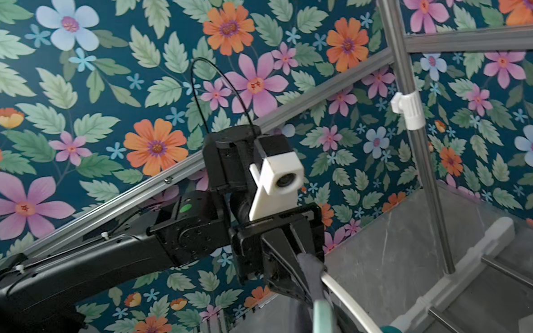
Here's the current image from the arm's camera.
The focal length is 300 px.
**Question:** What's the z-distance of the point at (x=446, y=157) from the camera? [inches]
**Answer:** 31.0 in.

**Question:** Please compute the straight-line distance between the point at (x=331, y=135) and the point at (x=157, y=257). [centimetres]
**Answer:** 56.2 cm.

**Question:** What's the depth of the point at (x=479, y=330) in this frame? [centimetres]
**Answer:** 46.9 cm.

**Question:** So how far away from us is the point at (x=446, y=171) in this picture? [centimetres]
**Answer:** 81.4 cm.

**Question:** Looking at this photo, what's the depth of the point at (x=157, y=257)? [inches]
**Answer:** 14.9 in.

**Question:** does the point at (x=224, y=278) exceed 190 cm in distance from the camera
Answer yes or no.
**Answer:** No.

